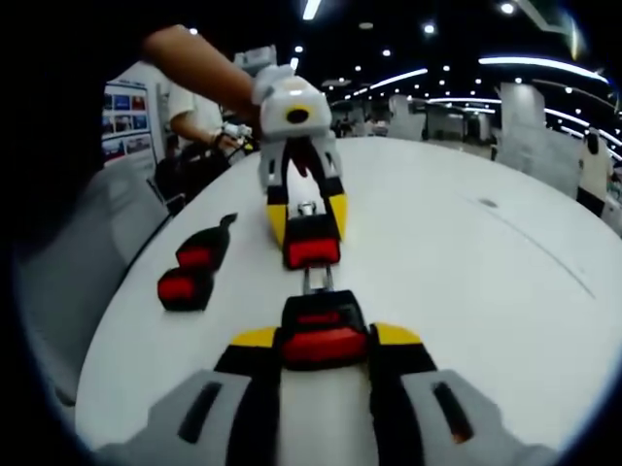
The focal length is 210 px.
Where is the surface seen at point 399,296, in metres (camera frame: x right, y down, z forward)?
(0.063, 0.045, 0.146)

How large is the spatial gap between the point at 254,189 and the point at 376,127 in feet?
17.873

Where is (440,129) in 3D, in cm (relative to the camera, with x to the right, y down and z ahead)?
(342.0, -304.8, 441.6)

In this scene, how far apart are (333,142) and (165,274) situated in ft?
0.745

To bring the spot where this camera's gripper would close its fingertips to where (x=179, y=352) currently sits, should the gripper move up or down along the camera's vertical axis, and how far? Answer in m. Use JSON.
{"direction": "down", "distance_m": 0.027}

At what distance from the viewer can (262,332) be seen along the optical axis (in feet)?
0.316

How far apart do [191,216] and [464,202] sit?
52.0 centimetres

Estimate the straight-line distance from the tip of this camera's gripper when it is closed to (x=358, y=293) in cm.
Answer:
4.4

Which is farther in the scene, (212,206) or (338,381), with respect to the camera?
(212,206)

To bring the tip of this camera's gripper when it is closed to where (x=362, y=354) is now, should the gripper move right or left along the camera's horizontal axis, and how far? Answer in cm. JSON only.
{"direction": "right", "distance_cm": 2.0}

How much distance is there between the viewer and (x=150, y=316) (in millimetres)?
142

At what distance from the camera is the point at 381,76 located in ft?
14.488

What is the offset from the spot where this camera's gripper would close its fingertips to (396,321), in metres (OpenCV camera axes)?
(0.049, -0.004, 0.001)

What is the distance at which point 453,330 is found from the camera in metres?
0.108

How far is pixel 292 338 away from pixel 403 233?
0.580 feet

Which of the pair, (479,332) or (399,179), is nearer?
(479,332)

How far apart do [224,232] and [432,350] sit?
247 millimetres

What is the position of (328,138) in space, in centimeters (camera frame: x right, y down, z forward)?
(1.1, -11.5, 21.6)

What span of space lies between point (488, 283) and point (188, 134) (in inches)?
45.60

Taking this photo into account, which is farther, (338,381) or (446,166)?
(446,166)

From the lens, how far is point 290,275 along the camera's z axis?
184 millimetres

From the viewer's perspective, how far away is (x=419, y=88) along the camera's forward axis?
4.202 meters

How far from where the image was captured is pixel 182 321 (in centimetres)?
14.0

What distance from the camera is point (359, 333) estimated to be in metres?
0.098

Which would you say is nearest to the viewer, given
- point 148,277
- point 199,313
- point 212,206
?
point 199,313

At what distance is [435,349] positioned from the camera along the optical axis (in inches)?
3.98

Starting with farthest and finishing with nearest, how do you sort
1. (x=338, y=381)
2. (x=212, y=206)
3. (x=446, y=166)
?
(x=446, y=166)
(x=212, y=206)
(x=338, y=381)
